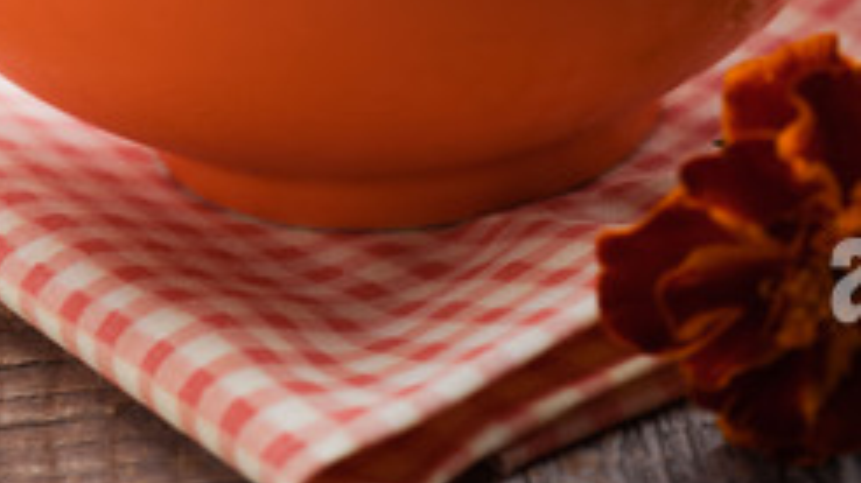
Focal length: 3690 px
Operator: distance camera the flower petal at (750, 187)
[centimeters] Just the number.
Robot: 36.0
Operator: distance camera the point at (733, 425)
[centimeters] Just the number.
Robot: 35.9
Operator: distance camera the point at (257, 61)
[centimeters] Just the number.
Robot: 37.6
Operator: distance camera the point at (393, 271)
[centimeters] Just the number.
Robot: 39.9
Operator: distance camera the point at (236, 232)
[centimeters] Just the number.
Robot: 40.9
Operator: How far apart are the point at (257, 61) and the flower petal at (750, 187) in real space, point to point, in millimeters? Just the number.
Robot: 52
